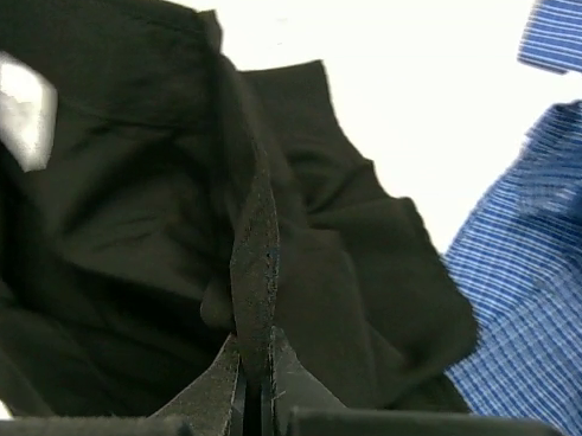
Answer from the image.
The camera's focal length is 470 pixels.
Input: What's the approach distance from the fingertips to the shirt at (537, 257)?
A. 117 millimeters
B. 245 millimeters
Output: A
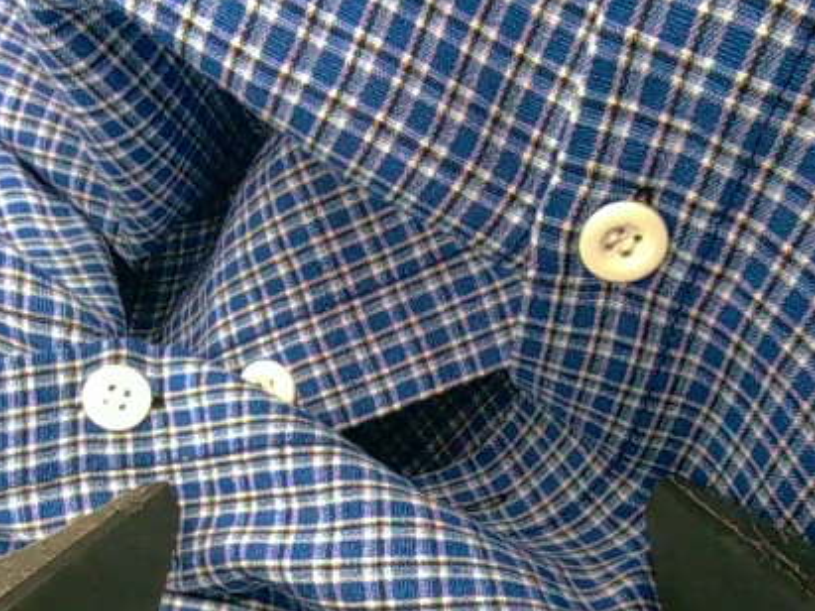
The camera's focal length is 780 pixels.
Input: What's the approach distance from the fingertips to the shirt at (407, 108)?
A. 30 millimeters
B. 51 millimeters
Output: A
